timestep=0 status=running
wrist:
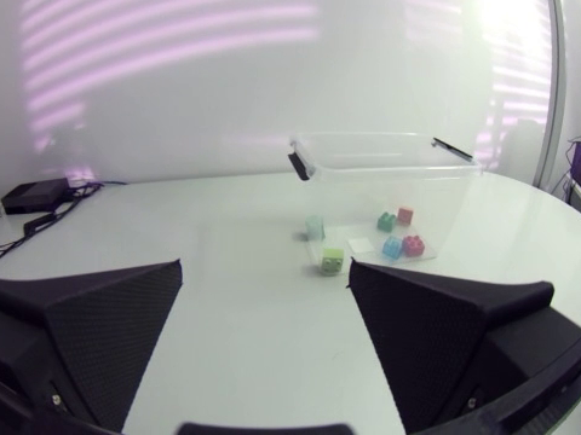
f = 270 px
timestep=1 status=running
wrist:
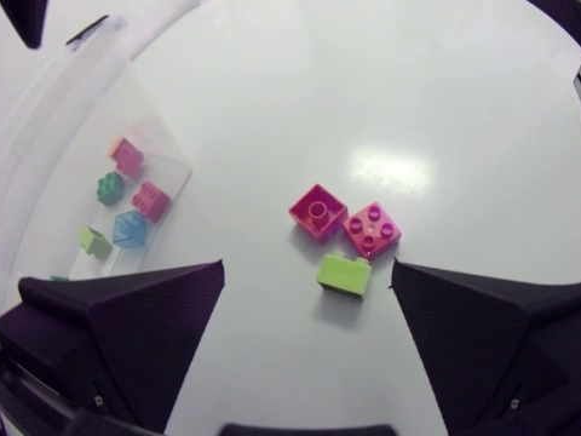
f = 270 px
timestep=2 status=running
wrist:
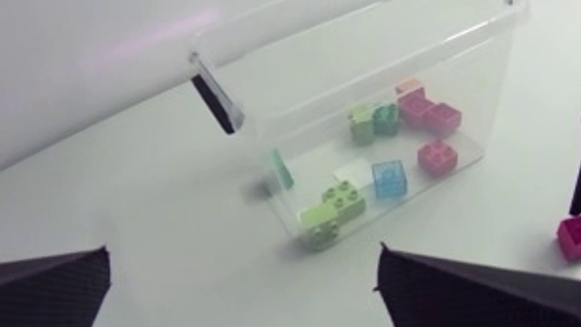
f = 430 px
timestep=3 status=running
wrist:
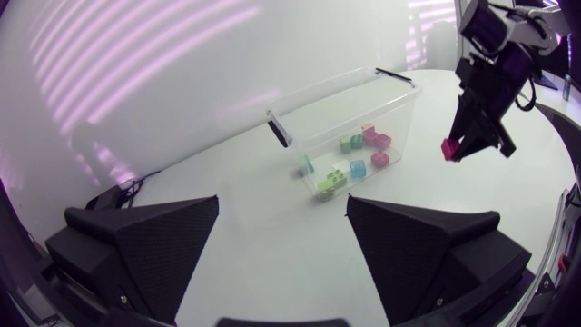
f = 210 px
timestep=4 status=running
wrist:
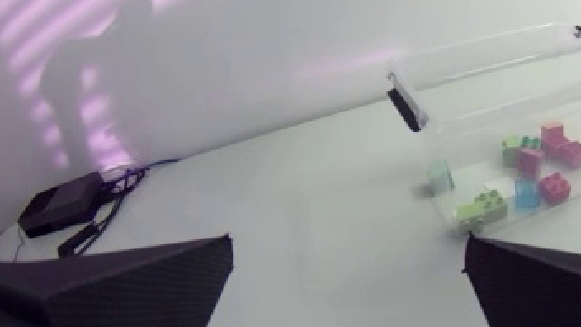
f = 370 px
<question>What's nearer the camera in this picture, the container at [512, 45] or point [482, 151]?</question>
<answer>Point [482, 151].</answer>
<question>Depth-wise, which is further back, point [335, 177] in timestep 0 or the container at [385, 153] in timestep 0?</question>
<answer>The container at [385, 153] in timestep 0.</answer>
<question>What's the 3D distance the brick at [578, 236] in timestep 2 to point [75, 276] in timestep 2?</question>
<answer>39.1 centimetres.</answer>
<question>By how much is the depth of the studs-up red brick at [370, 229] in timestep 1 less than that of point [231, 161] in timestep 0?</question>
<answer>55.0 centimetres.</answer>
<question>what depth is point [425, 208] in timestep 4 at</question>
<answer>46.1 centimetres.</answer>
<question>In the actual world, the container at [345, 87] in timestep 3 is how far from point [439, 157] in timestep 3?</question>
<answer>29.0 centimetres.</answer>
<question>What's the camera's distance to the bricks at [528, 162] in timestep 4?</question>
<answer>32.9 centimetres.</answer>
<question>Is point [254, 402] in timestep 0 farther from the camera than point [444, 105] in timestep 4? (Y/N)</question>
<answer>N.</answer>
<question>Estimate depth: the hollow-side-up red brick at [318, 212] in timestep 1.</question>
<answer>20.9 centimetres.</answer>
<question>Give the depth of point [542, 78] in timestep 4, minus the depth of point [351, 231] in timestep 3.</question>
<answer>10.0 centimetres.</answer>
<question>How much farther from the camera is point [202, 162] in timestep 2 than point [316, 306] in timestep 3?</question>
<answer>29.1 centimetres.</answer>
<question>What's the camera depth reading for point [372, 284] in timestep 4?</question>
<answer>39.3 centimetres.</answer>
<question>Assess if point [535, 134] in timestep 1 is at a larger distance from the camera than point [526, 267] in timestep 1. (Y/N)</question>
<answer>Y.</answer>
